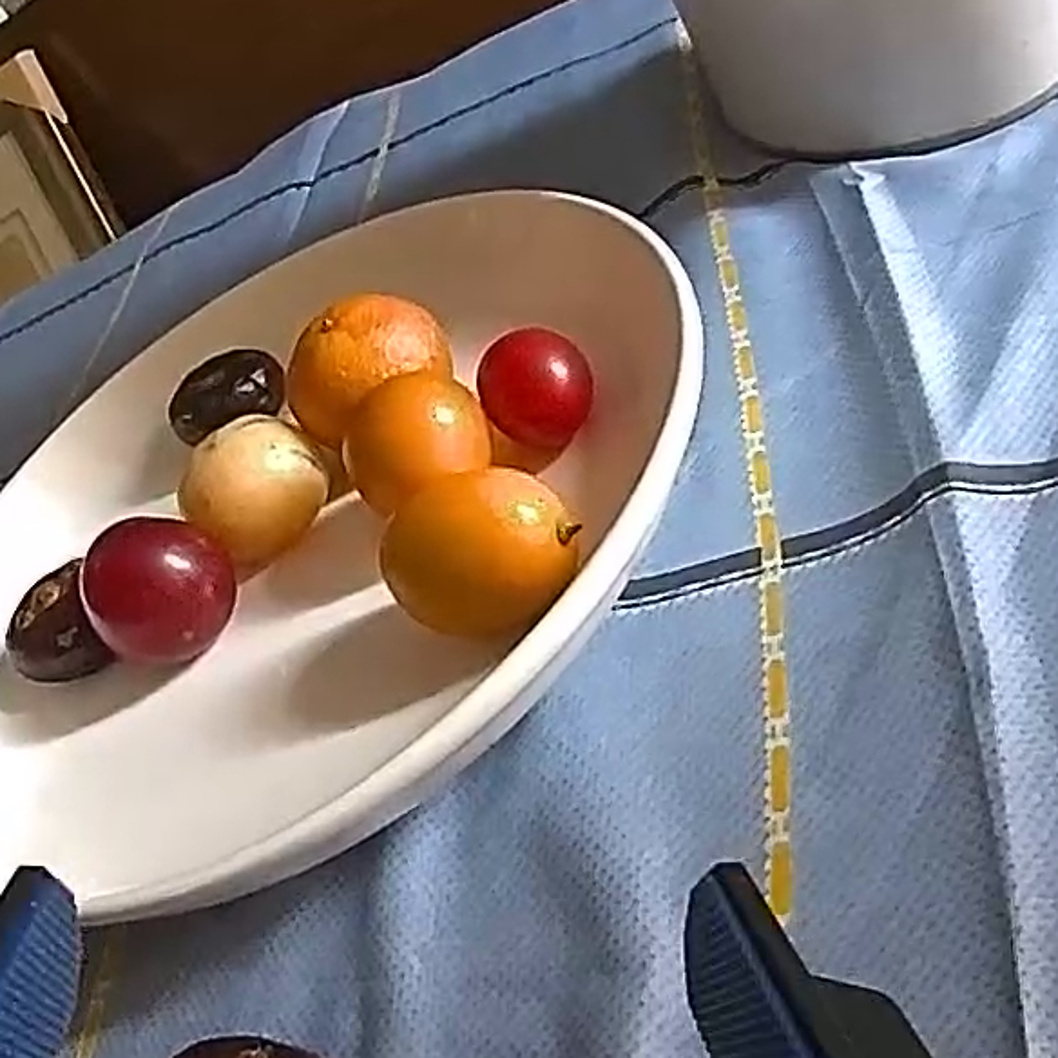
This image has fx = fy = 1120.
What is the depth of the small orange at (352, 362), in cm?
31.3
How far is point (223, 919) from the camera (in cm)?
24.2
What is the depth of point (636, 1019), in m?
0.175
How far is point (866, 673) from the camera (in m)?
0.198
